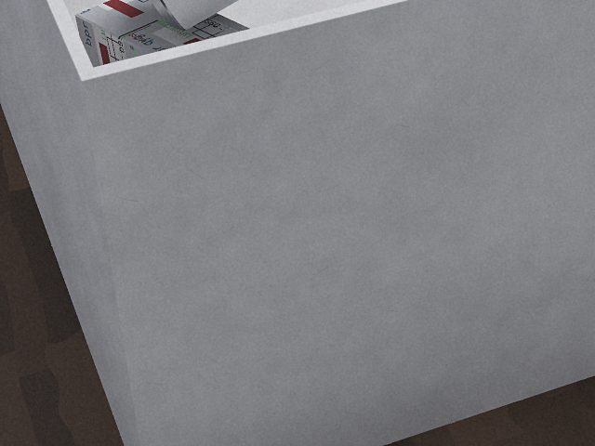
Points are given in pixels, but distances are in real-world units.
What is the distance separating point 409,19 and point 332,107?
35 millimetres

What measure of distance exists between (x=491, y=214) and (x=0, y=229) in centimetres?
26.2

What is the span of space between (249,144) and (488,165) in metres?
0.091

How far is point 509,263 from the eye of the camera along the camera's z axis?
1.672 feet

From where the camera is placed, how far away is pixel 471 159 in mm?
462

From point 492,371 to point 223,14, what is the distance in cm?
28.9

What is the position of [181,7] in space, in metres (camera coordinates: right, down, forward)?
(-0.051, -0.095, 0.620)

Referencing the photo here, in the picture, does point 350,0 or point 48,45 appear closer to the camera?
point 48,45

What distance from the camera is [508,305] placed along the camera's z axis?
1.729 feet

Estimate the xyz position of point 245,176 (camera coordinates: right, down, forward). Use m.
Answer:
(-0.016, -0.014, 0.429)

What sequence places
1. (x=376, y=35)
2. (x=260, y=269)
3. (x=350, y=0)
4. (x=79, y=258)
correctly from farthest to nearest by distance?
(x=350, y=0) > (x=79, y=258) > (x=260, y=269) > (x=376, y=35)

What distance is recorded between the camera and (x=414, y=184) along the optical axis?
1.510 feet

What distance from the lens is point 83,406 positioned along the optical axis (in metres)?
0.577

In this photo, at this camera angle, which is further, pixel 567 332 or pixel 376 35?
pixel 567 332

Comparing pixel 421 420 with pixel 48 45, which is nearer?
pixel 48 45

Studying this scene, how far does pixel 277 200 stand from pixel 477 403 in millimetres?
168

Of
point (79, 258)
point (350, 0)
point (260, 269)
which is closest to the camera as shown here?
point (260, 269)

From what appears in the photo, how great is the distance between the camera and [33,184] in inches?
25.36

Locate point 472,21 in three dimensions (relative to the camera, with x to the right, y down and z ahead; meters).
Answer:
(0.052, -0.060, 0.420)

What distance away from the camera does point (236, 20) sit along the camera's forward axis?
75.1 centimetres

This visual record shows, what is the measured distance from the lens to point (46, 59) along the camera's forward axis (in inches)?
17.66

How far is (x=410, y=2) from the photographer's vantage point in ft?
1.329

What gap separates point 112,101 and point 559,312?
0.745 feet
